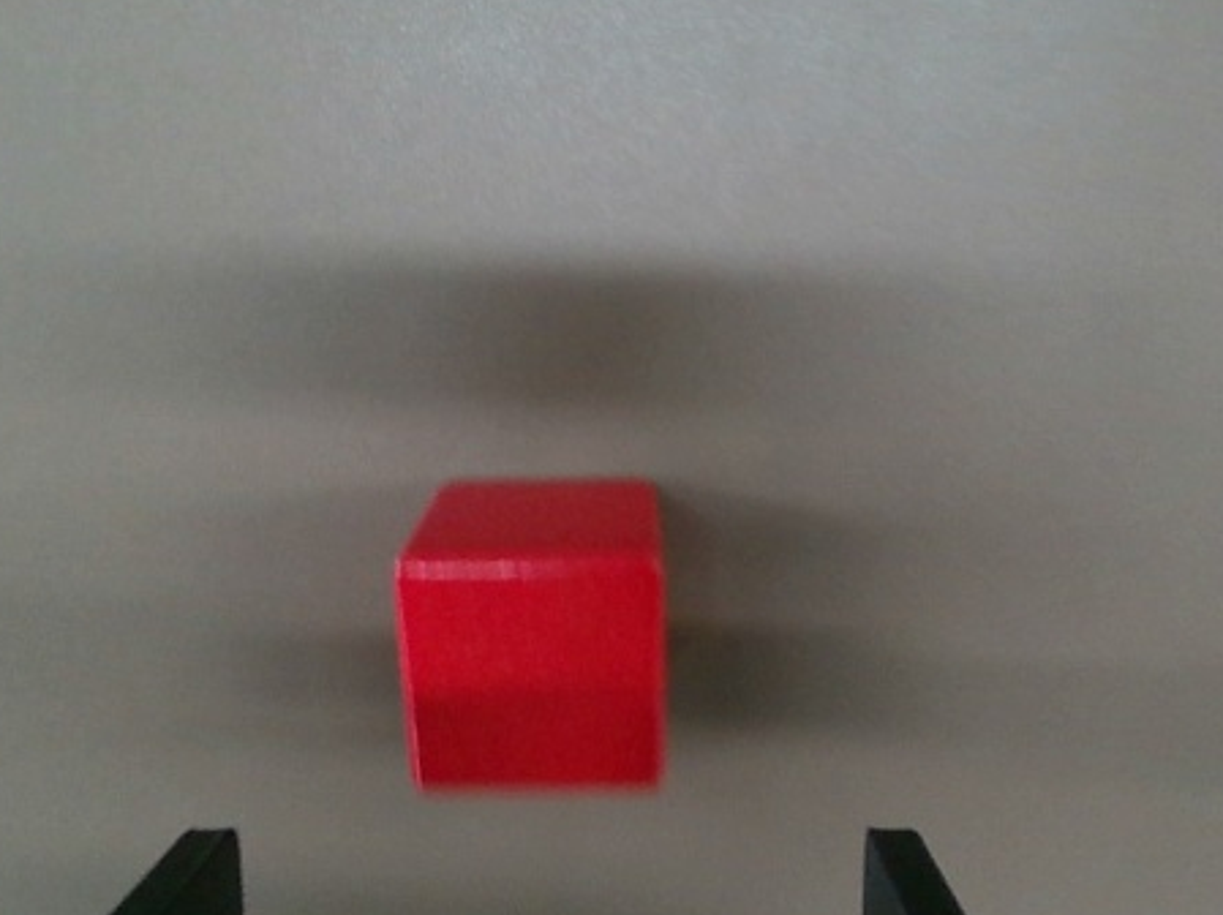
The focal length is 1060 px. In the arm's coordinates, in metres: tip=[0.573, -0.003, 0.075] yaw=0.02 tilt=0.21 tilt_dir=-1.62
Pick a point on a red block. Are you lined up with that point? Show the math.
Red block: pixel (524, 578)
Spot straight below the gripper: (571, 711)
Error right in the image: about -0.007 m
Error up in the image: about 0.028 m
Image right, in the arm's axes = (cos(yaw), sin(yaw)) = (cos(0.02), sin(0.02)) = (1.000, 0.020)
Image up, in the arm's axes = (-sin(yaw), cos(yaw)) = (-0.020, 1.000)
Move = error right * image right + error up * image up = -0.007 * (1.000, 0.020) + 0.028 * (-0.020, 1.000) = (-0.008, 0.028) m
Target = tip + move = (0.573, -0.003) + (-0.008, 0.028) = (0.565, 0.025) m
Distance to move = sqrt((-0.008)^2 + 0.028^2) = 0.029 m
Lined up (within 0.02 m)? 0.029 >= 0.02, so no
